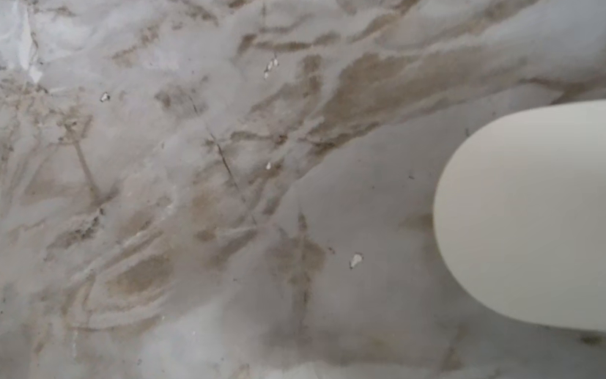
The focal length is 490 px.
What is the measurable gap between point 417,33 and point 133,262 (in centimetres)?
11.1

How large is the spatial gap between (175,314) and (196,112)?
0.201 feet

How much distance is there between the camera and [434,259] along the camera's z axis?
0.426ft

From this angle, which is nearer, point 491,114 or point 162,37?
point 491,114

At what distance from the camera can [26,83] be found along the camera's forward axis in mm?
185

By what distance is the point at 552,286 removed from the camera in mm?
105

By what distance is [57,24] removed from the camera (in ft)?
0.59

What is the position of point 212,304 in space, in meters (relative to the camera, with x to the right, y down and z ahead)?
(-0.029, 0.034, 0.151)

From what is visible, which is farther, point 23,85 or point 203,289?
point 23,85

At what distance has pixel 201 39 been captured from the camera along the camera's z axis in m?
0.16

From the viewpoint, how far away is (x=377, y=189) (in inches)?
5.36

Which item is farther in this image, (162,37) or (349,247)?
(162,37)

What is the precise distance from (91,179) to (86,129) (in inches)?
0.68

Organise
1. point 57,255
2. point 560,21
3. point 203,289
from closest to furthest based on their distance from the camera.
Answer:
point 560,21 < point 203,289 < point 57,255

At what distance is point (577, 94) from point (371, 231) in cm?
5.7

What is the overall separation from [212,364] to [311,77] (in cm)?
8.7

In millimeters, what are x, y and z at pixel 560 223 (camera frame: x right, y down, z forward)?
(50, 6, 102)

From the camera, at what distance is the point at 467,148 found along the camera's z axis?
0.11 meters

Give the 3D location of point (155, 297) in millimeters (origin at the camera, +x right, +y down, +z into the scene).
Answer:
(-49, 33, 158)

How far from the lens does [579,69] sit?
122 mm

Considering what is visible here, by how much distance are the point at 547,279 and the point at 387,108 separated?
5.6 centimetres

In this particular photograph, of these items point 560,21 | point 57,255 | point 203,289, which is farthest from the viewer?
point 57,255

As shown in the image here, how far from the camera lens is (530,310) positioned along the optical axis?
0.352ft
